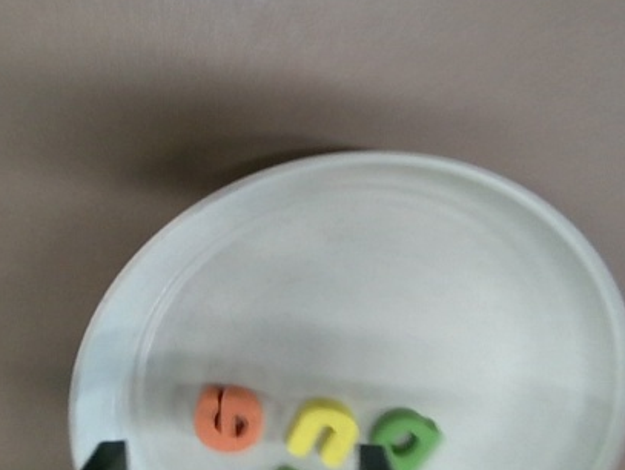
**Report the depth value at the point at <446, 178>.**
193 mm

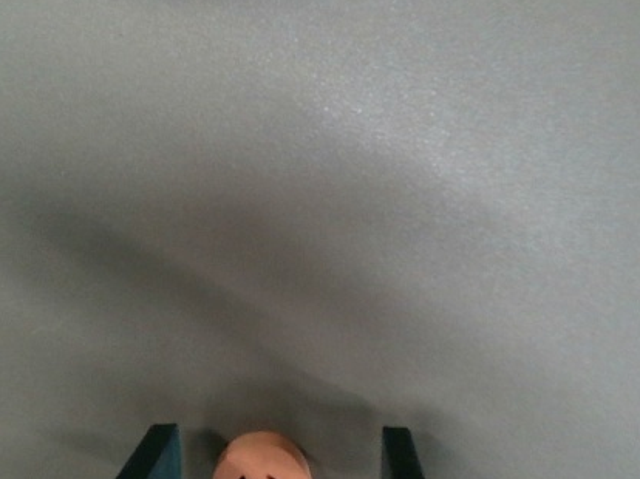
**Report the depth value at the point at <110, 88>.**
153 mm

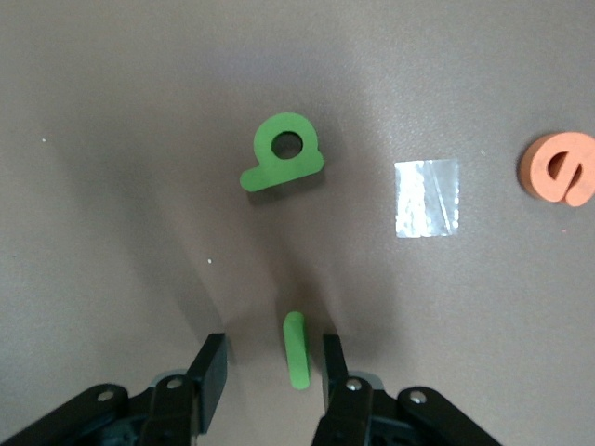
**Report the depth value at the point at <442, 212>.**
142 mm

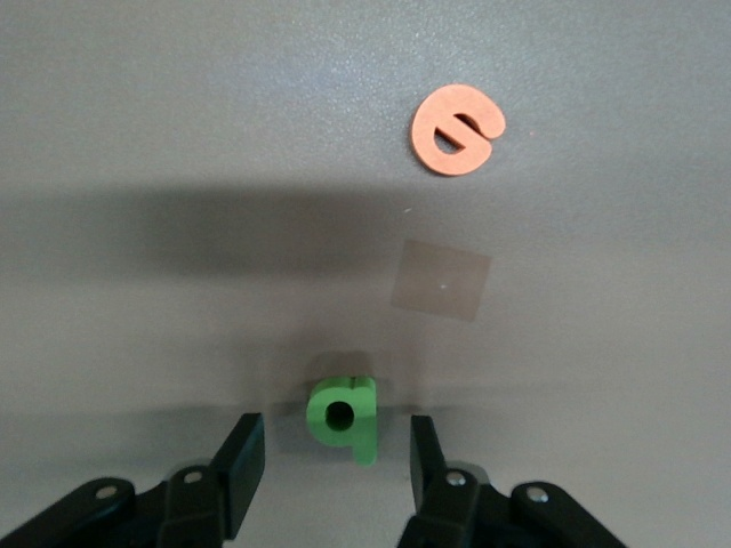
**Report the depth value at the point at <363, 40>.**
130 mm

